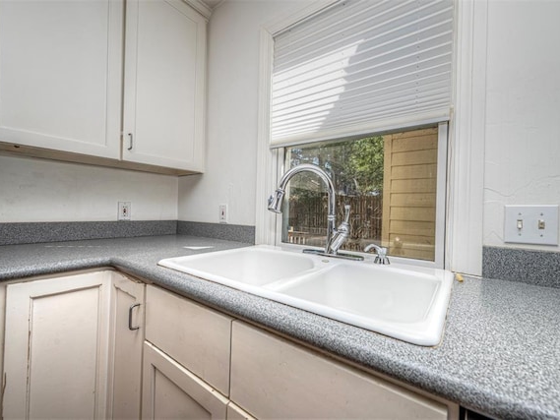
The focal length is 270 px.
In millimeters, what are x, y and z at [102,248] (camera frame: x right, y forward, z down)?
(-792, 1243, 172)

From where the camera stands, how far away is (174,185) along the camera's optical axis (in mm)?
1899

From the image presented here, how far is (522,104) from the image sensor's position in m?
0.77

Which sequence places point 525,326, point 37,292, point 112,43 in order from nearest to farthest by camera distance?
point 525,326 → point 37,292 → point 112,43

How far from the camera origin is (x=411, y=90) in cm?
98

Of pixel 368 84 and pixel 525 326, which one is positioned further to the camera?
pixel 368 84

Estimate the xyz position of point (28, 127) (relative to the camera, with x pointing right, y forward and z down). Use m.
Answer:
(-0.99, 1.10, -0.33)

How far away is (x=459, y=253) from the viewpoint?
2.86ft

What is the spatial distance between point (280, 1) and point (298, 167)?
934 millimetres

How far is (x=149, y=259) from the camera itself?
1.00m

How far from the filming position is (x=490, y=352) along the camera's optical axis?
1.28ft

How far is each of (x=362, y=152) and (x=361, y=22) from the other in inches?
21.2

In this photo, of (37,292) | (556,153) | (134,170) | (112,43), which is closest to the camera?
(556,153)

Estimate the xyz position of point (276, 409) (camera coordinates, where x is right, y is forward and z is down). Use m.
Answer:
(-0.01, 0.54, 0.40)

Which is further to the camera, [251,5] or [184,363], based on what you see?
[251,5]

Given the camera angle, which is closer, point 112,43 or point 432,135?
point 432,135

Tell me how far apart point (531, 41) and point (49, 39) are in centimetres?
174

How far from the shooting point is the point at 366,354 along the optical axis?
1.34ft

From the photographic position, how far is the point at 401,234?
106cm

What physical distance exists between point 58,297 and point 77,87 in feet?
2.94

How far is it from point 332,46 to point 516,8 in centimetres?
65

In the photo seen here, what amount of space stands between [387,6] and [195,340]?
1.36 metres

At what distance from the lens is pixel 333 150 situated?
50.4 inches
